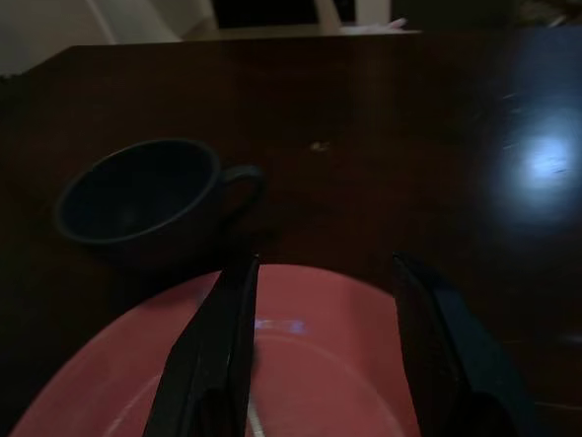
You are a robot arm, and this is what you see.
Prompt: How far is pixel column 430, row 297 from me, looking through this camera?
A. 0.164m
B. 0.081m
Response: B

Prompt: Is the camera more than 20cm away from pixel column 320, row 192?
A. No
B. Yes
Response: B

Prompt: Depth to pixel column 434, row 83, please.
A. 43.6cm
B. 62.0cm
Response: A

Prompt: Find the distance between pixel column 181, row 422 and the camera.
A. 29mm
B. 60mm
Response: B

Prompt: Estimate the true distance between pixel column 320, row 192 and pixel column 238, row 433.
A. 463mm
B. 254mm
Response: B

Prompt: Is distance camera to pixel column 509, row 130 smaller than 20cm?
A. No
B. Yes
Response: A

